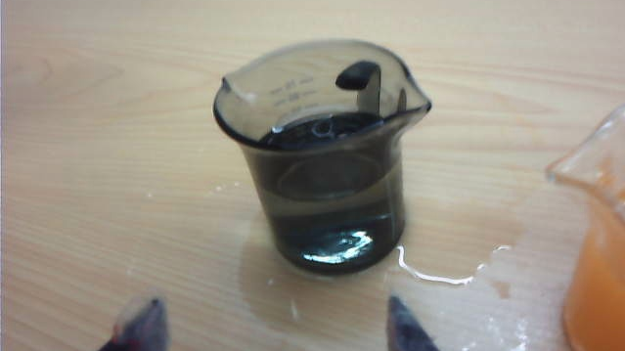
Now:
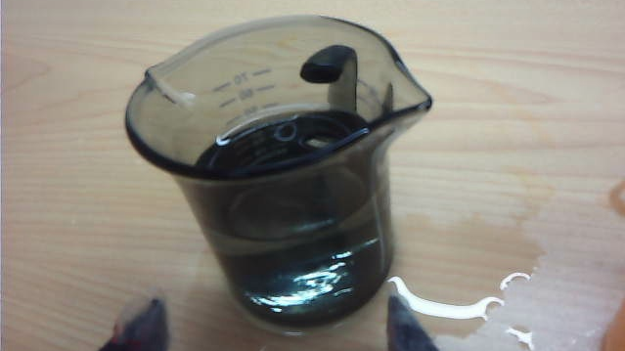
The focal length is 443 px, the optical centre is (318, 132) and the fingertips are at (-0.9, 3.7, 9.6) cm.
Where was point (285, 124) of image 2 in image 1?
[322, 121]
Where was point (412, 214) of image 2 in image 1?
[421, 197]
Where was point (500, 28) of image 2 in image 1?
[510, 47]
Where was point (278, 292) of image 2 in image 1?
[312, 247]
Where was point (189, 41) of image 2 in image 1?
[239, 51]
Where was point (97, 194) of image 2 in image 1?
[168, 173]
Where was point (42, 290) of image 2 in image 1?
[130, 243]
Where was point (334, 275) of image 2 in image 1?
[355, 237]
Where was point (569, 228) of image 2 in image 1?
[549, 212]
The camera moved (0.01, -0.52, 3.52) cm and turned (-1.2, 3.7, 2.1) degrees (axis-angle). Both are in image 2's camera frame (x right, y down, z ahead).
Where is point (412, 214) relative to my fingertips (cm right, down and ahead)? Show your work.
Same point in image 1: (421, 197)
Lens distortion: small
Corrected for the turn = (421, 197) rotated by (1.2, -3.7, -2.1) degrees = (393, 184)
Shift in y = 184 - 214 = -30 px
Pixels from centre = 184 - 132 = 52 px
Depth = (focal length × move down - pixels from centre × move ahead) / shift = (443 × (-0.52) - 52 × 3.52) / (-30) = (-230.36 - 183.04) / (-30) = -413.4 / (-30) = 13.8 cm
Right of the camera = (x - centre x) × depth / focal length = (412 - 318) × 13.8 / 443 = 2.9 cm
Down from the camera = (y - centre y) × depth / focal length = (214 - 132) × 13.8 / 443 = 2.6 cm
Offset = (right, down, depth) - fingertips = (2.9, 2.6, 13.8) - (-0.9, 3.7, 9.6) = (3.8, -1.1, 4.2) cm
Between the fingers? no
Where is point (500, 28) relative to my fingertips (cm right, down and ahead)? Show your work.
Same point in image 1: (510, 47)
Lens distortion: small
Corrected for the turn = (510, 47) rotated by (1.2, -3.7, -2.1) degrees = (474, 33)
Shift in x = 474 - 500 = -26 px
Pixels from centre = 474 - 318 = 156 px
Depth = (focal length × move right - pixels from centre × move ahead) / shift = (443 × 0.01 - 156 × 3.52) / (-26) = (4.43 - 549.12) / (-26) = -544.69 / (-26) = 20.9 cm
Right of the camera = (x - centre x) × depth / focal length = (500 - 318) × 20.9 / 443 = 8.6 cm
Down from the camera = (y - centre y) × depth / focal length = (28 - 132) × 20.9 / 443 = -4.9 cm
Offset = (right, down, depth) - fingertips = (8.6, -4.9, 20.9) - (-0.9, 3.7, 9.6) = (9.5, -8.6, 11.3) cm
Between the fingers? no
